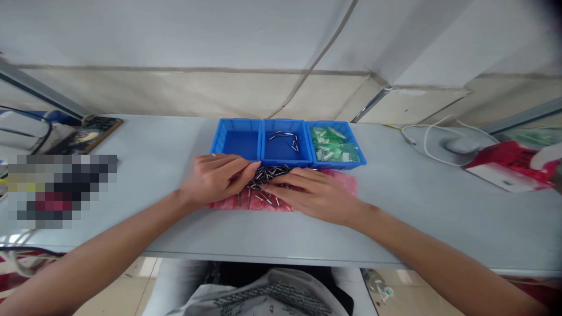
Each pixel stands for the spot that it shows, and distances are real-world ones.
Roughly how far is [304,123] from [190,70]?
1.052ft

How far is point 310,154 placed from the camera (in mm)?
280

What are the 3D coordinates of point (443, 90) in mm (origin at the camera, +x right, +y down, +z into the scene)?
(343, -194, 349)

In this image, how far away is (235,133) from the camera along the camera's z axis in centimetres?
35.5

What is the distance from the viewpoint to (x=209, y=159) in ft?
0.576

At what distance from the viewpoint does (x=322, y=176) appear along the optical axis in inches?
8.68

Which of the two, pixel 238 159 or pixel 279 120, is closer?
pixel 238 159

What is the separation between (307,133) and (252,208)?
0.227 meters

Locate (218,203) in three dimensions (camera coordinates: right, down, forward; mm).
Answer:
(-110, 106, 233)

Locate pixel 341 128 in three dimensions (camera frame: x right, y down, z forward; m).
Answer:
(0.143, -0.097, 0.361)

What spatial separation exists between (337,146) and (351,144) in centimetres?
2.8

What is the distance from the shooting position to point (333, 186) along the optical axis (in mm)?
214

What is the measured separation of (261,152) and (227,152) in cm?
10.2

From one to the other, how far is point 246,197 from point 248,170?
0.295ft

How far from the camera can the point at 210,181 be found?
15.5 cm

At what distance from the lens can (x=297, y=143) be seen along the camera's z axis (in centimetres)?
34.6

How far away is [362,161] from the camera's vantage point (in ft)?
0.944

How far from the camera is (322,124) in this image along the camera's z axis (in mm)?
348

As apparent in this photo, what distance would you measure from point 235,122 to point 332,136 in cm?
22.3
